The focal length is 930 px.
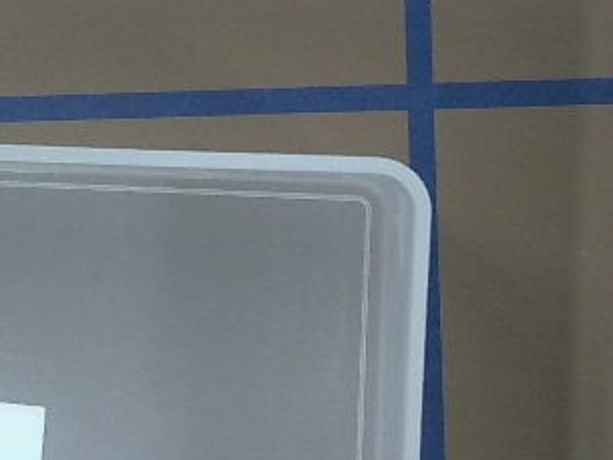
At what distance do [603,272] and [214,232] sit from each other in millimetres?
147

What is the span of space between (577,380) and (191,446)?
148mm

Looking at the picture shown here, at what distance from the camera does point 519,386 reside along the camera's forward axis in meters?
0.357

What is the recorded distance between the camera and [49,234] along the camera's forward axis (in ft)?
1.195

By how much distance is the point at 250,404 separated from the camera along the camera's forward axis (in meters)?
0.364

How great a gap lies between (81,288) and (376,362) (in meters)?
0.117

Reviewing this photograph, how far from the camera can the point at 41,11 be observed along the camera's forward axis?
0.358 meters

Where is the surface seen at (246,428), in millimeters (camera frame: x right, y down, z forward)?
(-23, 75, 365)

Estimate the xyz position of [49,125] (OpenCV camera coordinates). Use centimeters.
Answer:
(-10.0, -4.1, 36.3)

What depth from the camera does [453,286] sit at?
0.356 metres

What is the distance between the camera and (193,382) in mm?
365

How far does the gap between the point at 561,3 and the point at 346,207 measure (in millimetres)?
112

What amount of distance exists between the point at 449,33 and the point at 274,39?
0.066 m

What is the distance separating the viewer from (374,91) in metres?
0.352

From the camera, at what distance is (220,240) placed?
0.359 m

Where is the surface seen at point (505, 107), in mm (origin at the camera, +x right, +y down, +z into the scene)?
(75, -46, 349)

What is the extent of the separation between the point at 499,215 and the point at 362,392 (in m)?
0.084

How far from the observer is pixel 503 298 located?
355mm
